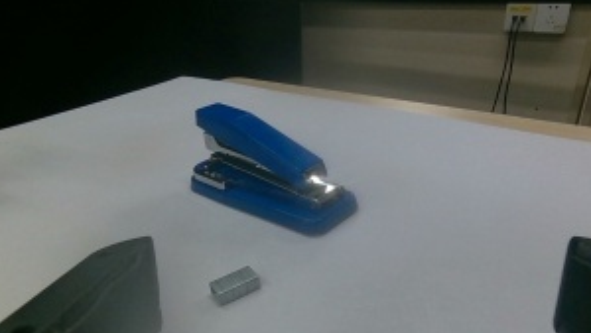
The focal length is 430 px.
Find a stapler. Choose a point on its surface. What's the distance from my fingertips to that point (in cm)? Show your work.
Where the fingertips would meet: at (350, 249), depth ≈ 11.2 cm
Stapler: at (261, 174), depth ≈ 29.9 cm
Ahead = object depth - fingertip depth = 29.9 - 11.2 = 18.7 cm
Right of the fingertips ≈ -4.7 cm
Down from the fingertips ≈ -4.1 cm
Distance = √(ahead² + right² + down²) = √(18.7² + (-4.7)² + (-4.1)²) = 19.7 cm
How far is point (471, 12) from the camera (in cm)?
134.1
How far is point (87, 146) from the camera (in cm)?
43.7
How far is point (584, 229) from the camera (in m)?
0.26
